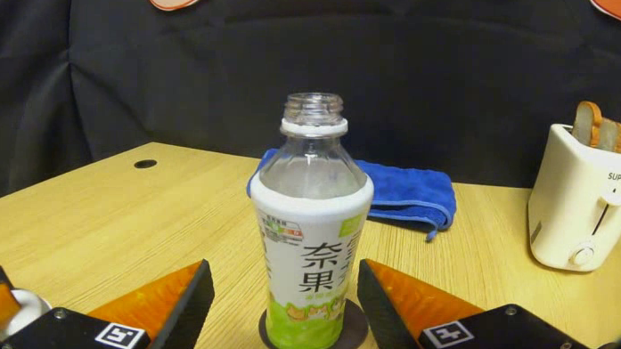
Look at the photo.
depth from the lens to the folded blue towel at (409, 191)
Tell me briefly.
Close to 36 centimetres.
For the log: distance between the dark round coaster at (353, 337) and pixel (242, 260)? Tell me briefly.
Looks like 15 centimetres.
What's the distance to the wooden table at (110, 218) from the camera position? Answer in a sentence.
The wooden table at (110, 218) sits about 34 centimetres away.
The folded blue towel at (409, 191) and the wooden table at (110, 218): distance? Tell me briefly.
About 41 centimetres.
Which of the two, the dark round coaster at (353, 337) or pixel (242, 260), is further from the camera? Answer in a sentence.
Pixel (242, 260) is farther.
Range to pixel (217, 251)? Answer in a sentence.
It's about 30 centimetres away.
